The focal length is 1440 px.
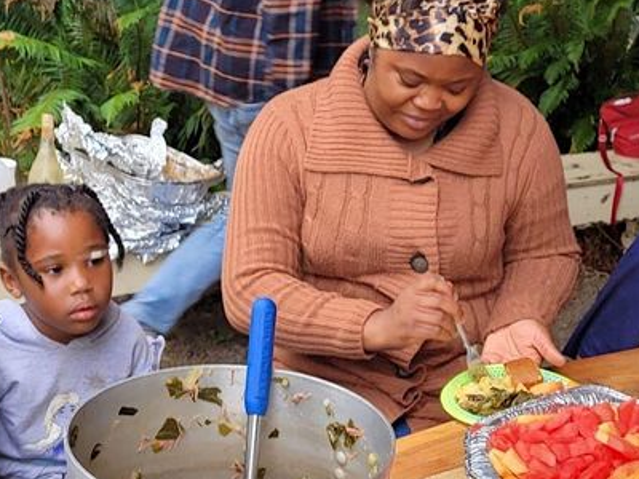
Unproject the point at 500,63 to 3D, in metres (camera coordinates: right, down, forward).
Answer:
(0.88, -0.86, 7.18)

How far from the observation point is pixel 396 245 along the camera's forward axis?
328 cm

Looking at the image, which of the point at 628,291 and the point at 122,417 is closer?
the point at 122,417

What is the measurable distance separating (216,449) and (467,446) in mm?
645

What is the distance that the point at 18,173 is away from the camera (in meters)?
6.77

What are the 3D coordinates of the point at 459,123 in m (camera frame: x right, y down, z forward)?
(0.32, -0.26, 3.32)

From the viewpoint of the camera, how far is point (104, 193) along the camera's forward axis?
548 centimetres

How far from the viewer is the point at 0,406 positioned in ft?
9.76

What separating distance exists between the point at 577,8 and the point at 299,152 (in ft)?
14.5

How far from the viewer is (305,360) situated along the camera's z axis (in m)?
3.36

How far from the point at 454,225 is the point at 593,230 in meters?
3.88

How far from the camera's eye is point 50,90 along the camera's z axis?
710cm

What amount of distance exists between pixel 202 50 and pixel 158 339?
2144 millimetres

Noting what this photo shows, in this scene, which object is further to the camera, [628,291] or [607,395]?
[628,291]

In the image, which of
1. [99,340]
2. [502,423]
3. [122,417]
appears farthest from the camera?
[99,340]

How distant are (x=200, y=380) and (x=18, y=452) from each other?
1.20m

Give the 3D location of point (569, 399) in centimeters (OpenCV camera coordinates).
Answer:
(47, 30, 272)

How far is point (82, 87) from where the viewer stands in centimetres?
689

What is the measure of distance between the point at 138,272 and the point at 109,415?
3.58 meters

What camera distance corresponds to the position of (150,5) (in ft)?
22.6

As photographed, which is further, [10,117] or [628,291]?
[10,117]

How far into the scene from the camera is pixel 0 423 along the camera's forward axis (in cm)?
298

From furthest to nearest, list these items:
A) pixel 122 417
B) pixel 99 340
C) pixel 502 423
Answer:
pixel 99 340
pixel 502 423
pixel 122 417
